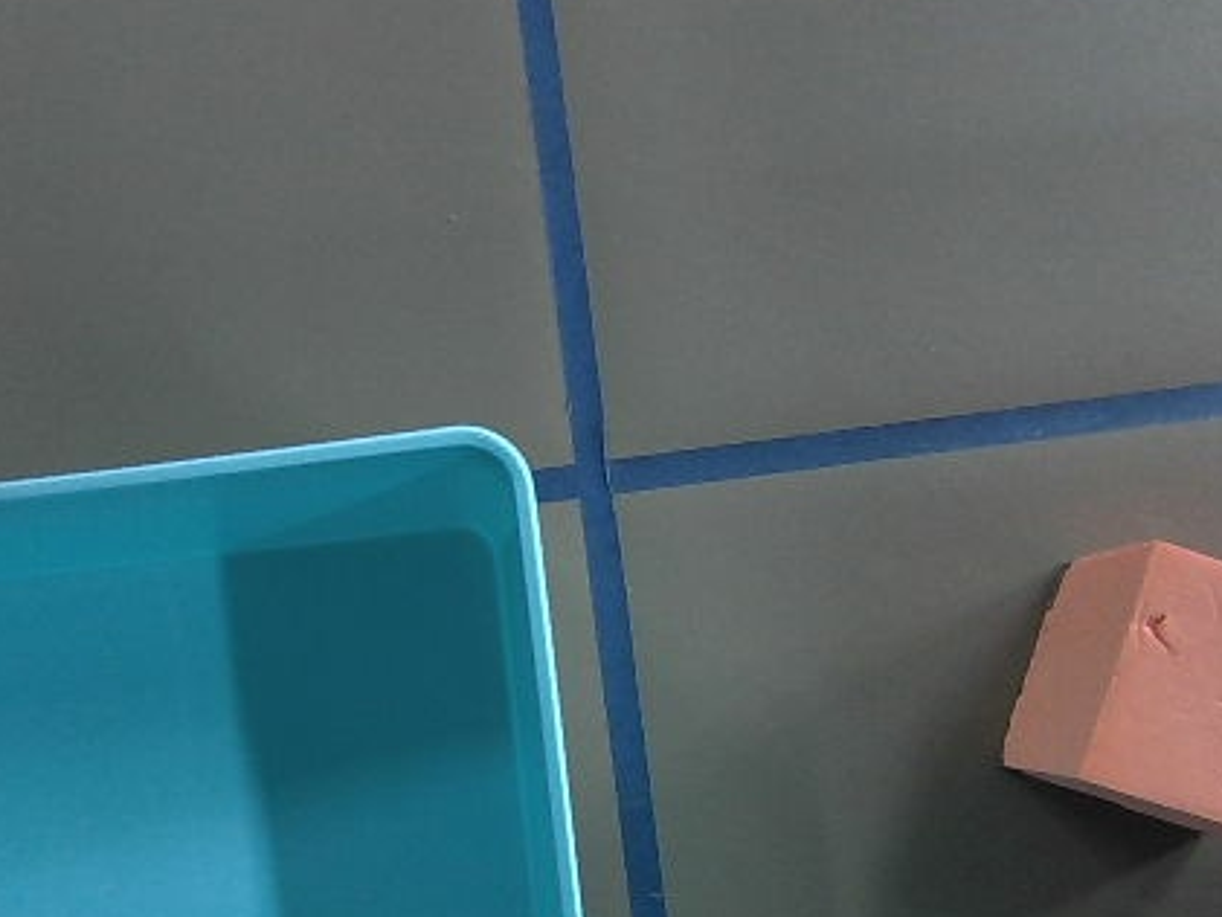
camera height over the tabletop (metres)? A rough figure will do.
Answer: ~0.39 m.
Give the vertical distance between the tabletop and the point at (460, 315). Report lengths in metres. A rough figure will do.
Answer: ~0.00 m.
